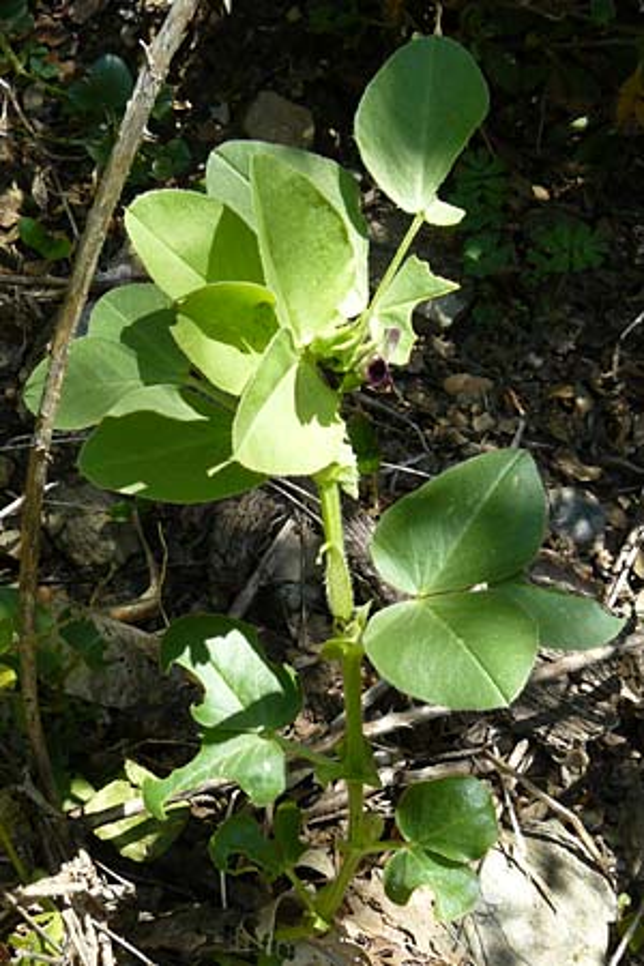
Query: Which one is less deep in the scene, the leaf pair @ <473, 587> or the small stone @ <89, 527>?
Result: The leaf pair.
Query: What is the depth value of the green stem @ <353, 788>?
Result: 53.5 cm.
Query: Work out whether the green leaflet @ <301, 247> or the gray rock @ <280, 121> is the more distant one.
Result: The gray rock.
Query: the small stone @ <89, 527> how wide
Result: 2.5 cm.
